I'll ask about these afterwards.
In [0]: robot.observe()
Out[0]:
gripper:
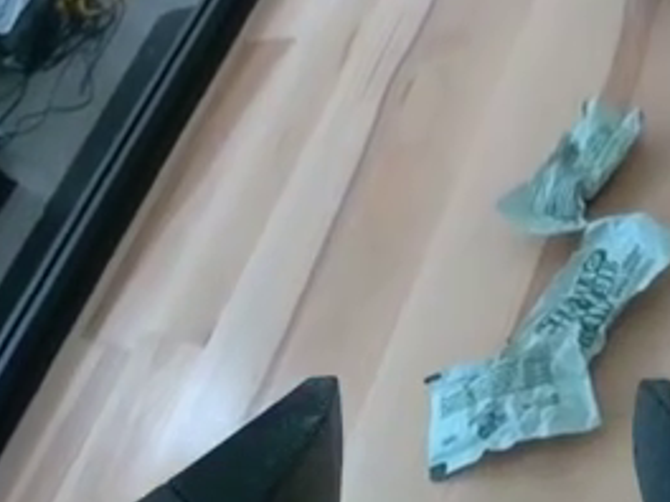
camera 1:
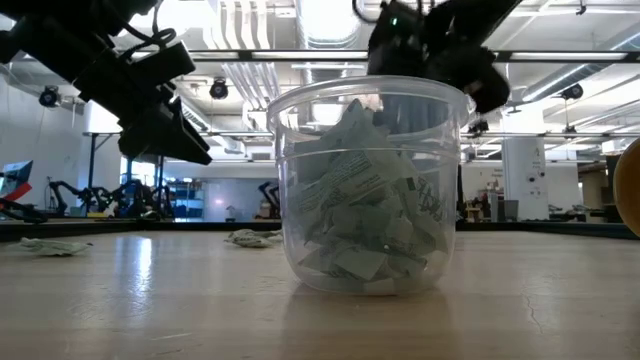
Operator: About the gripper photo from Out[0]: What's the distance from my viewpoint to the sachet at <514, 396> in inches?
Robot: 8.7 inches.
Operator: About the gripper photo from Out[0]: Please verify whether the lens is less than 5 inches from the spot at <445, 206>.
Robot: No.
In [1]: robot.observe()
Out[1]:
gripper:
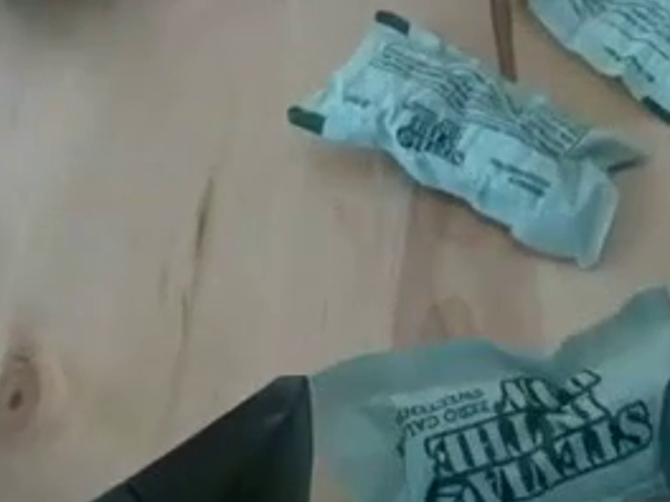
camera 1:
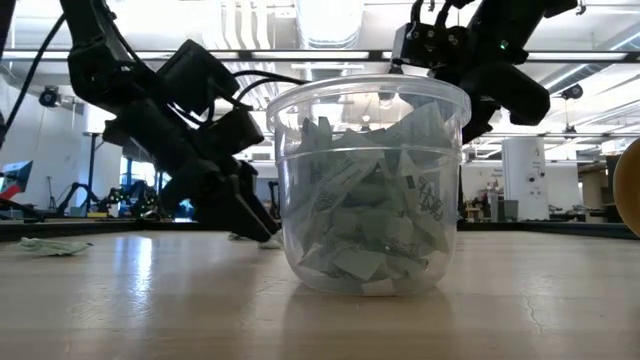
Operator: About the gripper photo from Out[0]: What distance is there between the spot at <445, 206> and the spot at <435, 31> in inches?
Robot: 3.8 inches.
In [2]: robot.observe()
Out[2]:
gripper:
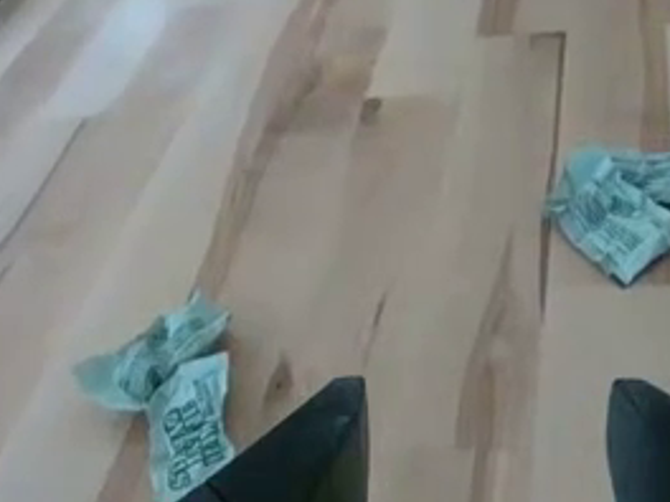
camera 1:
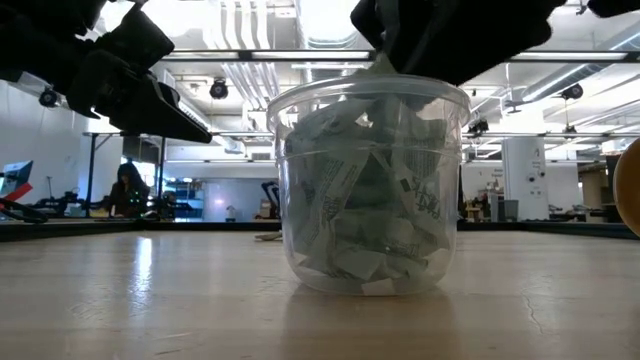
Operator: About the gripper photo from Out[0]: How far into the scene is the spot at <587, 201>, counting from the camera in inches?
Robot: 10.0 inches.
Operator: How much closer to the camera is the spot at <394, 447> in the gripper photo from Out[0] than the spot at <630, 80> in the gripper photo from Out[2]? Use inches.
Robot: 3.3 inches.
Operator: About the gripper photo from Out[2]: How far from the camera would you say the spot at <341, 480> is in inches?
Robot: 3.2 inches.
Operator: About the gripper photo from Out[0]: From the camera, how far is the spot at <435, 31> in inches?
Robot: 13.7 inches.
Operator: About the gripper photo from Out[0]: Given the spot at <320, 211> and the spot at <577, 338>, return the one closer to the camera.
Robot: The spot at <577, 338>.
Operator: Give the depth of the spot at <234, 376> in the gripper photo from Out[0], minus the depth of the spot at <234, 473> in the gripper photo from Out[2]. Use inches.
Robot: 9.2 inches.
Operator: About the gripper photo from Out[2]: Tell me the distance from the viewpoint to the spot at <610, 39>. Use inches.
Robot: 14.0 inches.
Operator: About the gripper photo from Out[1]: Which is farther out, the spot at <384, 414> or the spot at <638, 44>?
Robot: The spot at <638, 44>.
